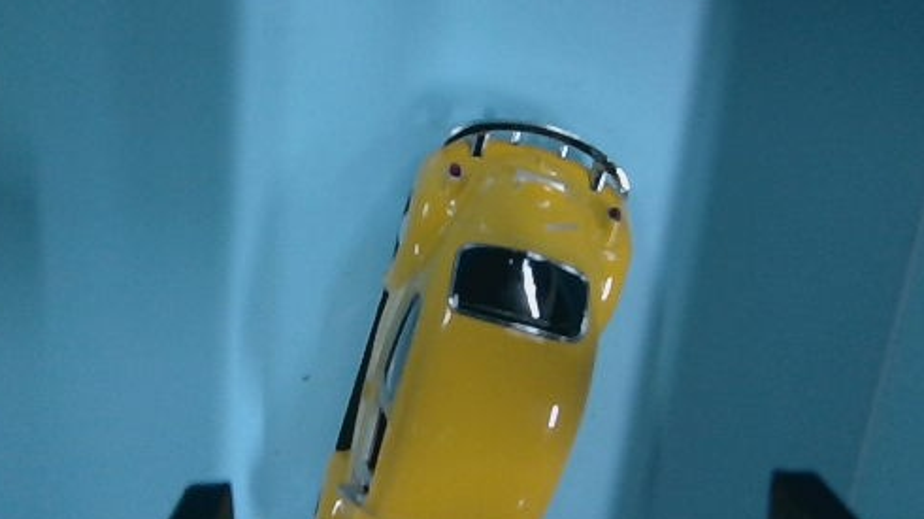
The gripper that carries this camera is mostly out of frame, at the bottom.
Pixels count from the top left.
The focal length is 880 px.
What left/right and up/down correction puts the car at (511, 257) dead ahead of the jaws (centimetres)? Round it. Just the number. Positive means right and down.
+0, -4

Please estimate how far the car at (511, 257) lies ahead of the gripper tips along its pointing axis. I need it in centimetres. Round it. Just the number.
2

